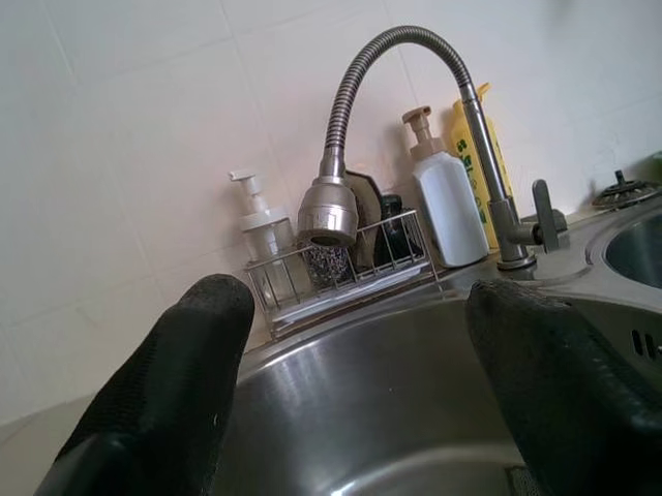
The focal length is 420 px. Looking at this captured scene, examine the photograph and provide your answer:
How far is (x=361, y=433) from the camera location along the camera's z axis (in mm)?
428

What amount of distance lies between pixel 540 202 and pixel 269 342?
0.304m

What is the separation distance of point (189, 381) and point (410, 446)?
0.429m

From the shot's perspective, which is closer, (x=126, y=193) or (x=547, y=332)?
(x=547, y=332)

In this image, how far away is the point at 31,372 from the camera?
1.646 ft

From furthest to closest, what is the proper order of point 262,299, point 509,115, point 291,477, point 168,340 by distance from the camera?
point 509,115
point 262,299
point 291,477
point 168,340

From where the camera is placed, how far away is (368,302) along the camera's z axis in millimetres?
469

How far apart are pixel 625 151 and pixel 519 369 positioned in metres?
0.634

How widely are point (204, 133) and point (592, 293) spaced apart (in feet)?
1.429

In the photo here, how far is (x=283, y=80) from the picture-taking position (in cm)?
51.5

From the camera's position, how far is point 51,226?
1.620 ft

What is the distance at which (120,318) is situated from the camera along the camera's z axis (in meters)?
0.510

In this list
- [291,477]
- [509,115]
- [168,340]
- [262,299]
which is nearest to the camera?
[168,340]

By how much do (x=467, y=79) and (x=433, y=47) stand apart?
0.046 metres

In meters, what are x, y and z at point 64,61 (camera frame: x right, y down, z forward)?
(-0.312, -0.215, 0.485)

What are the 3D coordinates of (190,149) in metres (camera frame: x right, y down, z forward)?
(-0.173, -0.118, 0.507)

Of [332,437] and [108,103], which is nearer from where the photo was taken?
[332,437]

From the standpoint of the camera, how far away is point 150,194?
50.5 cm

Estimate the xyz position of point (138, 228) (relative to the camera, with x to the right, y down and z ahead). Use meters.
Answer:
(-0.236, -0.022, 0.505)

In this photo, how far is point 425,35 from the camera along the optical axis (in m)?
0.387

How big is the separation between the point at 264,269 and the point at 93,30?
13.49 inches

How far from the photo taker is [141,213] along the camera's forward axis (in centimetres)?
50.5

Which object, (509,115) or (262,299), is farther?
(509,115)
